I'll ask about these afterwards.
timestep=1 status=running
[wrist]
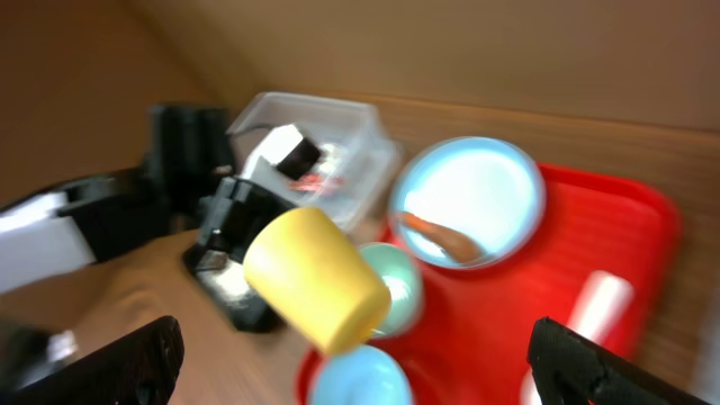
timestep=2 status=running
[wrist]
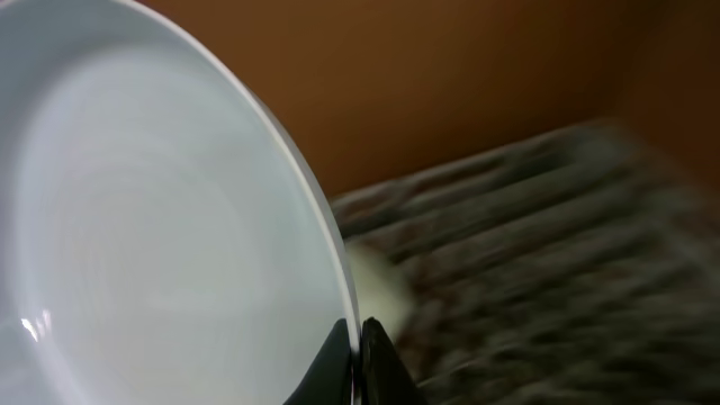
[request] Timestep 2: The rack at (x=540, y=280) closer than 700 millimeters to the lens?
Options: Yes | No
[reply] Yes
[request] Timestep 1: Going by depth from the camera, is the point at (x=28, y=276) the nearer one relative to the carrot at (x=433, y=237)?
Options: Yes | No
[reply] Yes
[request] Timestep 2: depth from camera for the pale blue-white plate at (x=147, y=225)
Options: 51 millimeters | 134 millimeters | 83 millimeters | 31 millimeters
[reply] 134 millimeters
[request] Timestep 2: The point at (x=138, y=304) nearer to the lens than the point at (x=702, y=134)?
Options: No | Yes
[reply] Yes
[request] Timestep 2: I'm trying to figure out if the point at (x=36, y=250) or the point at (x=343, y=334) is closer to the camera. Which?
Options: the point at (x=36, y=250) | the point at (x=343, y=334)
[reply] the point at (x=343, y=334)
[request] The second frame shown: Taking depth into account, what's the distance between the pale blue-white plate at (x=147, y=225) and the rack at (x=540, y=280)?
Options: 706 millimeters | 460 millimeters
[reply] 460 millimeters
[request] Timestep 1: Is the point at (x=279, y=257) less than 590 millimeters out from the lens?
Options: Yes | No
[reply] Yes
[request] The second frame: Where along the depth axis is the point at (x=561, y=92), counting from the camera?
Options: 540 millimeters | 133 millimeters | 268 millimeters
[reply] 540 millimeters
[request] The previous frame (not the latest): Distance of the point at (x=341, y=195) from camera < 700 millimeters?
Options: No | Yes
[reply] Yes
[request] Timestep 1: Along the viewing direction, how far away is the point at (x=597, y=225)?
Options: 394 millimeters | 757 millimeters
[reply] 394 millimeters
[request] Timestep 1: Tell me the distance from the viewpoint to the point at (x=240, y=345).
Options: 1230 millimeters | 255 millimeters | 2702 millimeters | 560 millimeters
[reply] 560 millimeters
